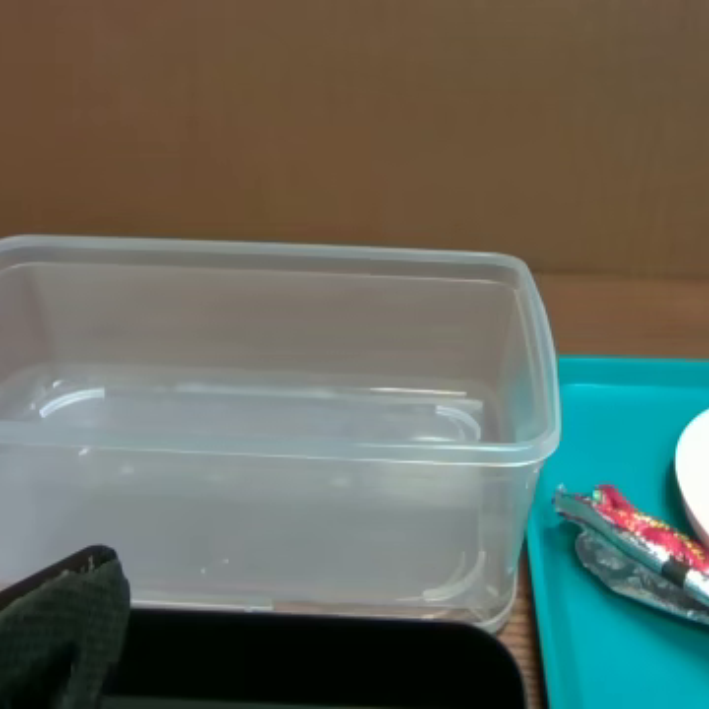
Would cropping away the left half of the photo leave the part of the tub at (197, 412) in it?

No.

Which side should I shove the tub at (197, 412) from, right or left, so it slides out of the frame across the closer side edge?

Right.

